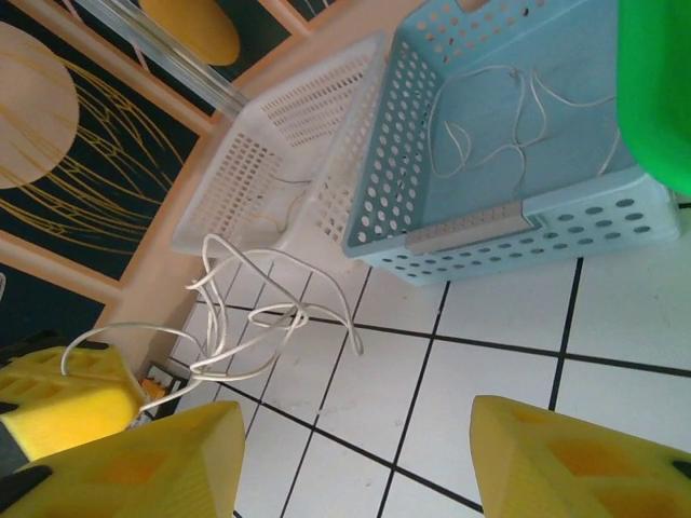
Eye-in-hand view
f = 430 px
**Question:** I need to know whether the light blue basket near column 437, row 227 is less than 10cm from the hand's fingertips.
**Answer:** no

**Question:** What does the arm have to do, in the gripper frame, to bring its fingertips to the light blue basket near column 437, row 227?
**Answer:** right: 5.5cm, down: 2.6cm, forward: 18.0cm

